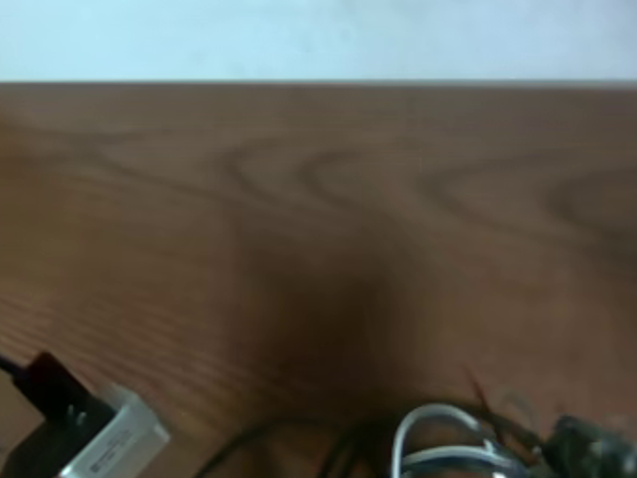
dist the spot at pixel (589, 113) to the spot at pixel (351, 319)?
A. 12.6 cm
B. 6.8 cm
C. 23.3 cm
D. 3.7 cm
C.
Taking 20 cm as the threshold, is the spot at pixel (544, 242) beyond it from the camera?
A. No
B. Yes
B.
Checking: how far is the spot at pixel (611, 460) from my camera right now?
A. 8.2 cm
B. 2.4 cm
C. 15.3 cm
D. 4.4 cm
A.
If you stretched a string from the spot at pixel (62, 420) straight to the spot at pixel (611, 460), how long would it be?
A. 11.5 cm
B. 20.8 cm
B.
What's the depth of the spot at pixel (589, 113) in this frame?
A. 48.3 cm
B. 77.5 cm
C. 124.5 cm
A.
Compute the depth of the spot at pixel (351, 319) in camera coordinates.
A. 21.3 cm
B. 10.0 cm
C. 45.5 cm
C.
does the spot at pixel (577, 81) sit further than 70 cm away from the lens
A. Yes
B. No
B.
